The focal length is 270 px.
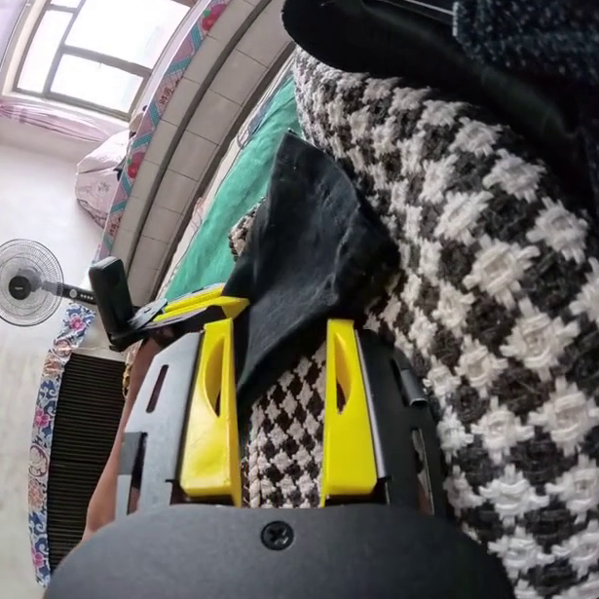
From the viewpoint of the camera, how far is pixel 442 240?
3.75 inches

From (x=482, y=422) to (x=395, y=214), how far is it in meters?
0.107

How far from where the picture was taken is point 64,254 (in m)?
1.976

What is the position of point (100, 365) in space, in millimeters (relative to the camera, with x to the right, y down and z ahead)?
(-1318, 412, 1497)

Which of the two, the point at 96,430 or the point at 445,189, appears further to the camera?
the point at 96,430

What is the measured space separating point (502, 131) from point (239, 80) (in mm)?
1579

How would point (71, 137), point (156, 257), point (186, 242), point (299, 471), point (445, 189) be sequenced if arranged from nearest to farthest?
point (445, 189) < point (299, 471) < point (186, 242) < point (156, 257) < point (71, 137)

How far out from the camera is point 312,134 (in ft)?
0.679

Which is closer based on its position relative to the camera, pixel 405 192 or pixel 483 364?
pixel 483 364

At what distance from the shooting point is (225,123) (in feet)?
4.320

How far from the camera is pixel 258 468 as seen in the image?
0.223 m

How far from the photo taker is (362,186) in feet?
0.573

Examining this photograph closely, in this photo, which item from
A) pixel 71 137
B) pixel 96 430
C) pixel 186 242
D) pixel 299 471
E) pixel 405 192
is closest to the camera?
pixel 405 192

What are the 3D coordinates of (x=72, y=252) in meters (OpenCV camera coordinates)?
(-2.118, -0.494, 2.045)

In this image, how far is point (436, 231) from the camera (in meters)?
0.099

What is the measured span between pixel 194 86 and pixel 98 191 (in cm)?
180.0

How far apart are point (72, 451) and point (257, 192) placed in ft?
5.533

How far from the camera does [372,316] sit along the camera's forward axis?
0.534ft

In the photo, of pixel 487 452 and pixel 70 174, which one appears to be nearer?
pixel 487 452

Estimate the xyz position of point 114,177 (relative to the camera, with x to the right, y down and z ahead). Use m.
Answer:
(-1.699, -1.178, 2.096)

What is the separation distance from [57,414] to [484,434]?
1.914 metres

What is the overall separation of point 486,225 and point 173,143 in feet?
5.480

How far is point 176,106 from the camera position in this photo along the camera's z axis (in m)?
1.167
